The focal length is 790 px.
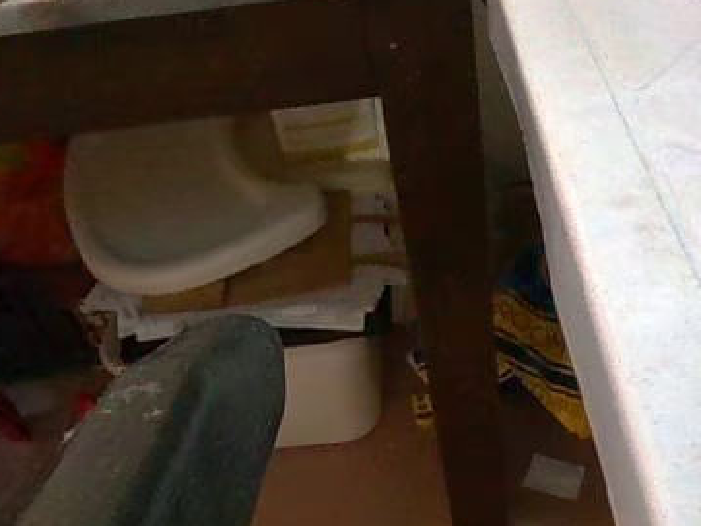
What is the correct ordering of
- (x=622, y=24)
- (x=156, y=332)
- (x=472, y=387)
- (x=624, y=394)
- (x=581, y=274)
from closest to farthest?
(x=624, y=394) < (x=581, y=274) < (x=622, y=24) < (x=472, y=387) < (x=156, y=332)

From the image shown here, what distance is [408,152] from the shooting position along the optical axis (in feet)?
1.717

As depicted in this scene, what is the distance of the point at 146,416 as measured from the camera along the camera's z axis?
0.239 ft

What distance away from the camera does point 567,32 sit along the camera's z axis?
318 mm

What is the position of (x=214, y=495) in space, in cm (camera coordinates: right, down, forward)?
(-1.3, 2.3, 7.8)

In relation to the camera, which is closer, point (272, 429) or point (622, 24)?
point (272, 429)

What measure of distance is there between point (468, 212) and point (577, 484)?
0.516 m

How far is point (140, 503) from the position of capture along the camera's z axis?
0.064m

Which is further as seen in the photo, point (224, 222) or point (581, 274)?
point (224, 222)

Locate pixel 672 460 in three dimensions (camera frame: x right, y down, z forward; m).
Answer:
(0.065, 0.040, 0.150)

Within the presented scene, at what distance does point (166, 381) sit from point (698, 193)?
0.186 meters

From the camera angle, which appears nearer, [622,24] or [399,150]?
[622,24]

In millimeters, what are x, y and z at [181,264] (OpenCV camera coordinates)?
(-185, 4, 919)

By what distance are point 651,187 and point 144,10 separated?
0.312 metres

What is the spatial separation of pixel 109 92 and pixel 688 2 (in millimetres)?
325

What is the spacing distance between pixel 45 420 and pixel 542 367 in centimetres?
72.7

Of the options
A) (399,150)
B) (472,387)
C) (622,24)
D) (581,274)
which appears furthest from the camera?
(472,387)

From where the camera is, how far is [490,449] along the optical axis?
0.755m

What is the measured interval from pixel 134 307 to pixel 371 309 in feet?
0.894

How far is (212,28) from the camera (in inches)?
17.84

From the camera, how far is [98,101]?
1.615 ft

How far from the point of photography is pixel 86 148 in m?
1.119

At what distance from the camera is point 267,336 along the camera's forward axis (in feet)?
0.338
